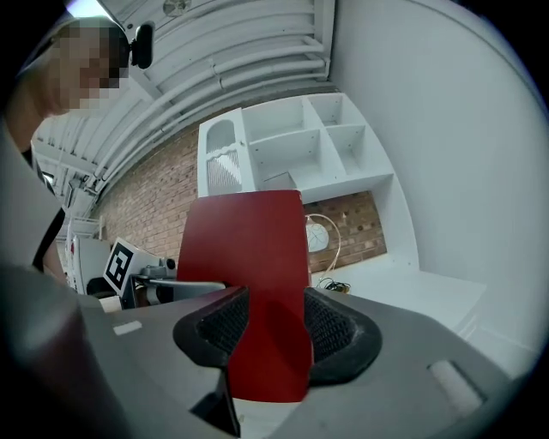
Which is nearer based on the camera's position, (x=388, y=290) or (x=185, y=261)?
(x=185, y=261)

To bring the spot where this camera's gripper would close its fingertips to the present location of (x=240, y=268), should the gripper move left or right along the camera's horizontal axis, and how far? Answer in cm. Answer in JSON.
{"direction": "left", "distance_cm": 3.1}

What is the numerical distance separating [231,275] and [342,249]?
80.1 centimetres

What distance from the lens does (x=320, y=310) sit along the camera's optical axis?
0.081 metres

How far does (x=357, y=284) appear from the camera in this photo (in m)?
0.549

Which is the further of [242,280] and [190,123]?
[190,123]

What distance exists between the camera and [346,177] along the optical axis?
52.5 cm

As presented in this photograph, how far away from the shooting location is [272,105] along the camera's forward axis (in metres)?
0.668

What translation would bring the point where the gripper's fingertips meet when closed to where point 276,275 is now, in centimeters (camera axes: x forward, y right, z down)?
(2.7, 0.9, 0.5)

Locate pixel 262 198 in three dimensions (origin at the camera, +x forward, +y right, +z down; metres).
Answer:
(0.172, -0.017, -0.032)

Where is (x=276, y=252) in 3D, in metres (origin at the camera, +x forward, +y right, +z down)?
(0.144, 0.002, 0.034)

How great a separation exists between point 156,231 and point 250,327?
1.438 metres

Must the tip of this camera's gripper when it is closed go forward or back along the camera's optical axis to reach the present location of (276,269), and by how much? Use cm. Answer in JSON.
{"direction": "forward", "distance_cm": 3.0}

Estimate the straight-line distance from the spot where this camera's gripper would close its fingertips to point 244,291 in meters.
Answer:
0.020

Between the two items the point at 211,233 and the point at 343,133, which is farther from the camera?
the point at 343,133

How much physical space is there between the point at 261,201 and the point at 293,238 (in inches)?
2.59

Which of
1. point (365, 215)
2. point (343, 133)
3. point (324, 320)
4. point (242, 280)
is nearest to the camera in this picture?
point (324, 320)

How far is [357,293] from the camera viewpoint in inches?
19.35

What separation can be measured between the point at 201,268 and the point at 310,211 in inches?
30.17

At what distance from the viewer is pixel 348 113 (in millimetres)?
637

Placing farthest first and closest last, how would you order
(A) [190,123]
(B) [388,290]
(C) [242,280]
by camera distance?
(A) [190,123]
(B) [388,290]
(C) [242,280]

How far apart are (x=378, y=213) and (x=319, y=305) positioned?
884mm

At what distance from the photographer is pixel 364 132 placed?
22.65 inches

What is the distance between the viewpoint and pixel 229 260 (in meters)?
0.144

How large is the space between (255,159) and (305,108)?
0.469m

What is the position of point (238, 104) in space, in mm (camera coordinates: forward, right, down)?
(1074, -378, -1253)

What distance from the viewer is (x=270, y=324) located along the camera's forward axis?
0.114 metres
